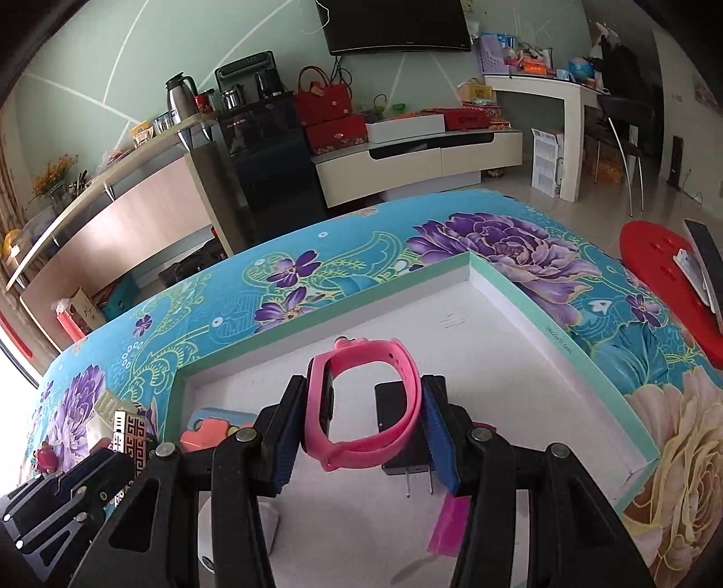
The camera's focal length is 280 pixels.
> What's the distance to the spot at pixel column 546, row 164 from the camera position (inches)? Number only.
46.3
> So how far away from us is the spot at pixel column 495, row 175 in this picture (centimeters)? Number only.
151.0
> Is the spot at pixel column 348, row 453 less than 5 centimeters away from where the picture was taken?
no
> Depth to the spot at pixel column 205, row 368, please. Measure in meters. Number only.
0.216
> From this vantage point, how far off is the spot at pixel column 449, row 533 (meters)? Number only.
0.104
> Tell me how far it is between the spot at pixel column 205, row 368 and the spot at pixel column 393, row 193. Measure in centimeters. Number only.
138.7
